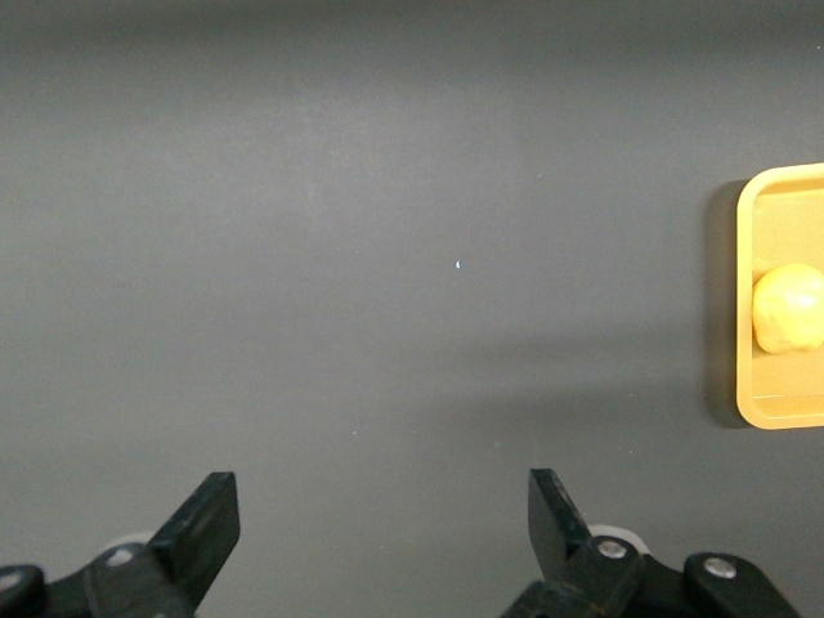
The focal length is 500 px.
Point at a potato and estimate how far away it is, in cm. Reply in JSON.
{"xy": [788, 310], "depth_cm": 47.3}
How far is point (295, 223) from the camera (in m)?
0.528
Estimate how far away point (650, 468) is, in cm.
55.3
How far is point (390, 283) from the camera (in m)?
0.533
